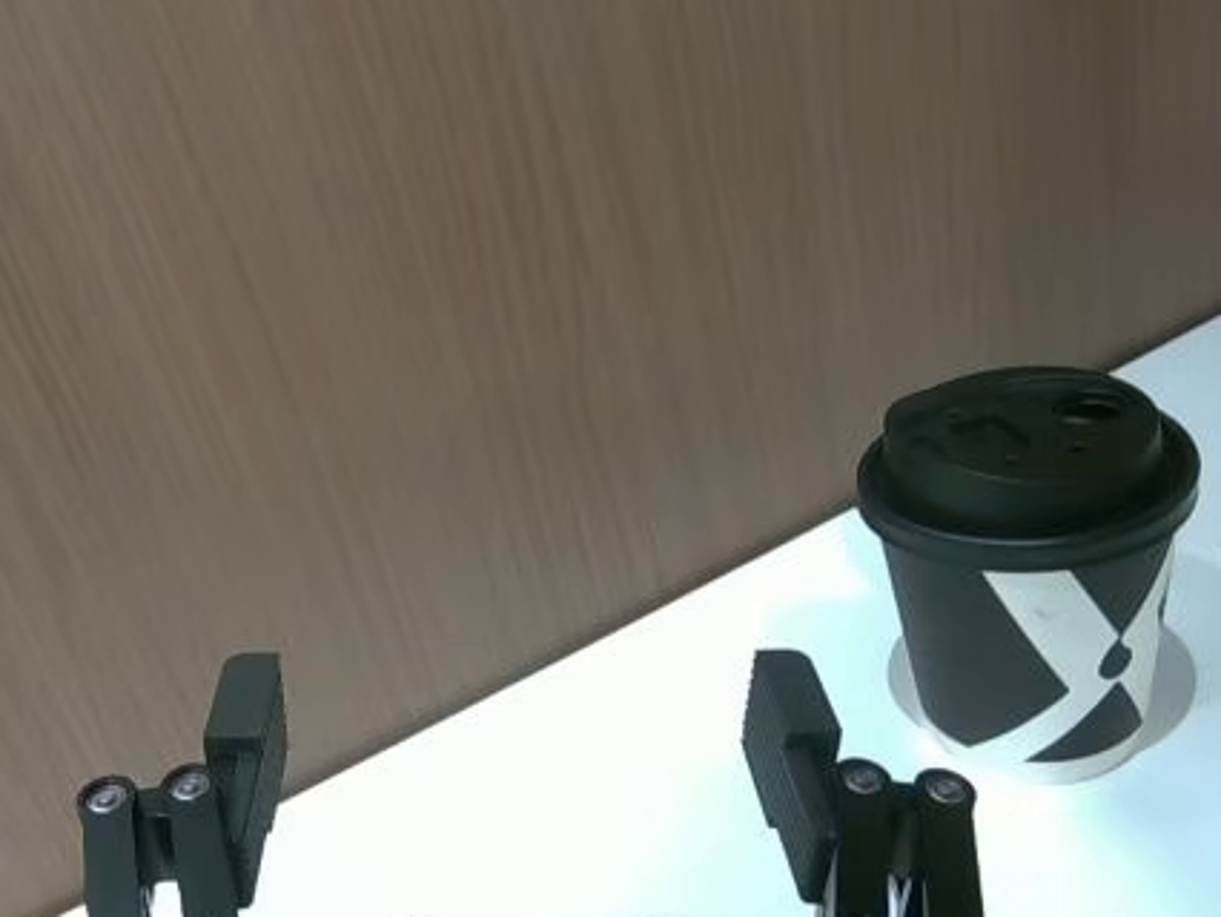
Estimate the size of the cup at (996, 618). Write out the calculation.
Real size ≈ 12.0 cm
Endpoints: (966, 757), (1052, 368)
Apparent size = √((1052 − 966)² + (757 − 368)²) = 398 px
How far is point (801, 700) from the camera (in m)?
0.166
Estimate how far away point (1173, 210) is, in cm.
54.2
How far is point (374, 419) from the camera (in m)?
0.396
